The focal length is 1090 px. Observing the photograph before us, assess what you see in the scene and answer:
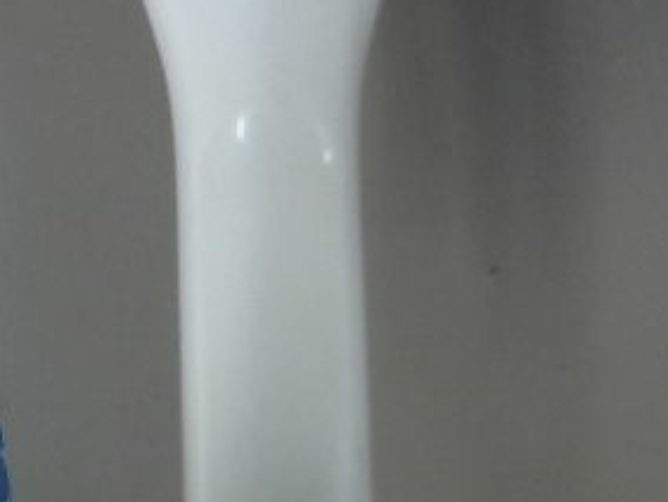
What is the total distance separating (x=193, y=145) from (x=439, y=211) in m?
0.190

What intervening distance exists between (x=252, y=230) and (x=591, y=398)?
233 mm

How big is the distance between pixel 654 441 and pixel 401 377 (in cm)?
8.3

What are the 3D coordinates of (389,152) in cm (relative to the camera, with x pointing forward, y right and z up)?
(31.3, 1.5, 2.8)

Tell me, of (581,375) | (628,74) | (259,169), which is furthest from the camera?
(581,375)

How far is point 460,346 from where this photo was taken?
0.333 metres

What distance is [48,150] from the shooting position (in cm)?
29.7

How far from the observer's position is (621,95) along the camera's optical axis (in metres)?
0.319

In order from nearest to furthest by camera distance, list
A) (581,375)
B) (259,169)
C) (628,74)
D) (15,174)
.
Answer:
(259,169), (15,174), (628,74), (581,375)

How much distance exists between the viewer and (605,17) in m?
0.312

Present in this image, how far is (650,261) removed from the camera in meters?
0.335

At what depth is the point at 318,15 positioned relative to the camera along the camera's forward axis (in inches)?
5.32

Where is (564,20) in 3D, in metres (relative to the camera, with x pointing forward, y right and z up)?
(0.310, 0.063, 0.064)

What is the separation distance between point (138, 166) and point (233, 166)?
17.4cm

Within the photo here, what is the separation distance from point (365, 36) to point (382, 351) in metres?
0.198

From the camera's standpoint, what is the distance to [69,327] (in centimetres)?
31.2

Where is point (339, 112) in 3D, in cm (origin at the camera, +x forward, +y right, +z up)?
(13.7, 0.1, 1.7)

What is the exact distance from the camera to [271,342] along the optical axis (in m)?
0.132

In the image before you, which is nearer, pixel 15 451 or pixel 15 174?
pixel 15 174

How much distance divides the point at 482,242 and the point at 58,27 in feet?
0.443

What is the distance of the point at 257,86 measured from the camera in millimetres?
134

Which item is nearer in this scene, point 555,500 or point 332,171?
point 332,171

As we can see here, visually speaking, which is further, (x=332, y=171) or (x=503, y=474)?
(x=503, y=474)
